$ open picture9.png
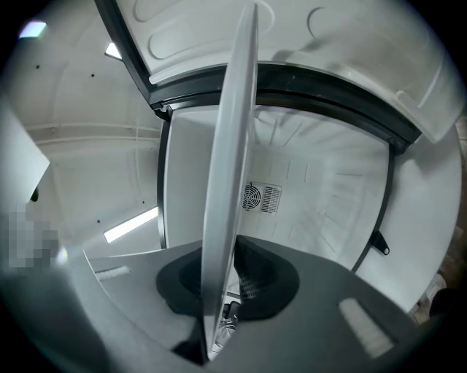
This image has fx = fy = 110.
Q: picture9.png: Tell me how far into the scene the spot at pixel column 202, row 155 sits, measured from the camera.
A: Roughly 294 mm.
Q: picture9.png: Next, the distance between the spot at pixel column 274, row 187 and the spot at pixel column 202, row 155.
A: About 246 mm apart.
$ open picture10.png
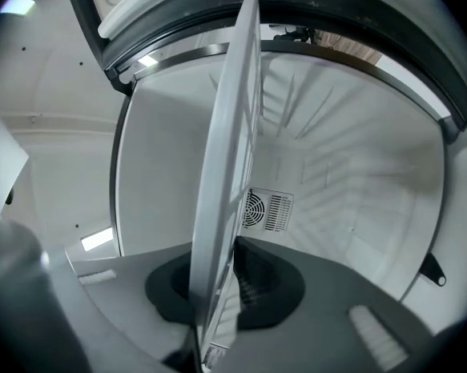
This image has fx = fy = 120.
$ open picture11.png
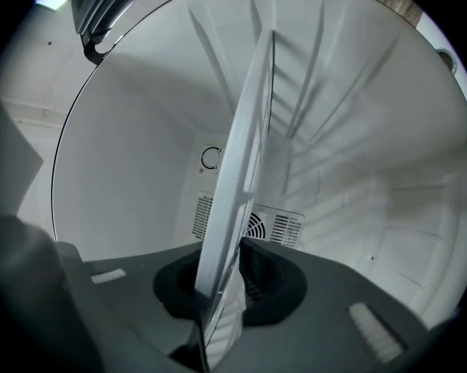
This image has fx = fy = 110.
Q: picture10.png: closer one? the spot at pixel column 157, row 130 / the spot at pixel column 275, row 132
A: That's the spot at pixel column 157, row 130.
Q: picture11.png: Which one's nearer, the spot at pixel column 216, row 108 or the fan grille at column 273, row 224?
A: The spot at pixel column 216, row 108, it seems.
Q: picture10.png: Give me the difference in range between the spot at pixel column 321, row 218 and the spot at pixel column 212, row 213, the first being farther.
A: 223 mm.
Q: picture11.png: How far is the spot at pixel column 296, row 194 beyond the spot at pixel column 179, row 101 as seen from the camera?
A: My estimate is 62 mm.
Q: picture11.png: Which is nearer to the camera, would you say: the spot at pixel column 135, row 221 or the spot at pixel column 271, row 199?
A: The spot at pixel column 135, row 221.
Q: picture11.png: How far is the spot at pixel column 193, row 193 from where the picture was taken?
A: Around 221 mm.
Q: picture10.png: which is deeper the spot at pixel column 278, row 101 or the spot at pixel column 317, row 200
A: That's the spot at pixel column 317, row 200.
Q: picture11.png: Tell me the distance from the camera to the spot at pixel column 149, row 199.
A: About 159 mm from the camera.
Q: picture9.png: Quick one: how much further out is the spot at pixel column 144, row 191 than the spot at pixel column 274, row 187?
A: Close to 1802 mm.
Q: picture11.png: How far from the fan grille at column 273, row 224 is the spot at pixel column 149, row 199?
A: About 215 mm apart.
